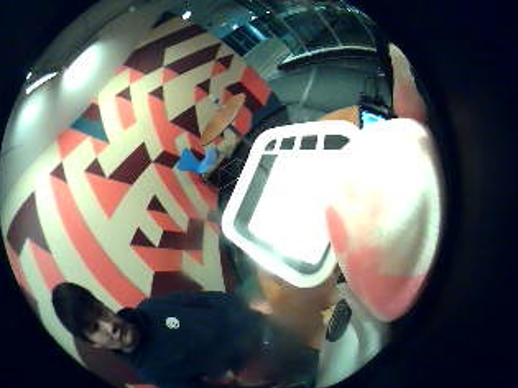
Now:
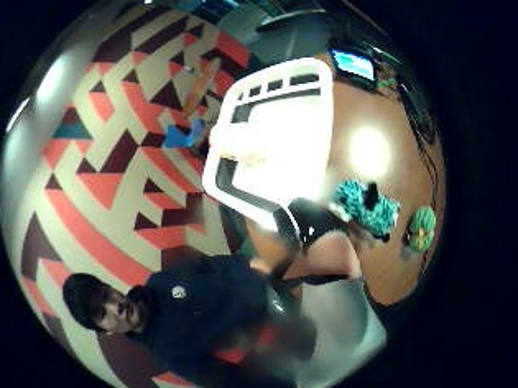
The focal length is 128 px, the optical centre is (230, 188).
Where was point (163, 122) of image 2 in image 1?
[179, 144]
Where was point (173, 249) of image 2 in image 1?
[167, 272]
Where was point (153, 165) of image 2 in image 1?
[162, 183]
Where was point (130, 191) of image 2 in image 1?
[134, 204]
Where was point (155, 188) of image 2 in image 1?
[159, 206]
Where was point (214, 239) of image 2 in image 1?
[211, 271]
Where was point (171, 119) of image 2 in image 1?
[188, 142]
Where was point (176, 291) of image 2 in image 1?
[170, 321]
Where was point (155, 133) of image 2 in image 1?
[170, 153]
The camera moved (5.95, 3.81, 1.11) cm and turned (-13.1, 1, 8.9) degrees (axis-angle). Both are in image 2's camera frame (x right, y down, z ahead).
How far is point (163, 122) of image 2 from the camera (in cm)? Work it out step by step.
Same point in image 1: (179, 144)
Lens distortion: too large to triangulate
Depth by eye ~ 199.9 cm
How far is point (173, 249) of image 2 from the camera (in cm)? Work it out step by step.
Same point in image 1: (167, 272)
Lens distortion: too large to triangulate
Depth by eye ~ 114.8 cm
